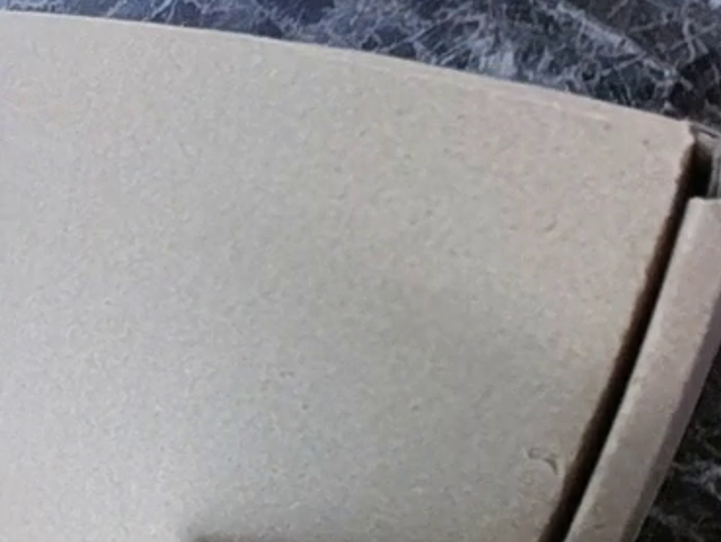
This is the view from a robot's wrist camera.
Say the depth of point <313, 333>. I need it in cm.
About 8.4 centimetres
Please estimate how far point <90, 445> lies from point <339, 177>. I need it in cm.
About 7.2 centimetres
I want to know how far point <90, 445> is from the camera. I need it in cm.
About 11.4 centimetres
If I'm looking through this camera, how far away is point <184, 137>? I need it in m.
About 0.103 metres
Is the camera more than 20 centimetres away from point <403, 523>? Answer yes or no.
No
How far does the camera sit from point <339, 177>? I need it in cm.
About 8.3 centimetres
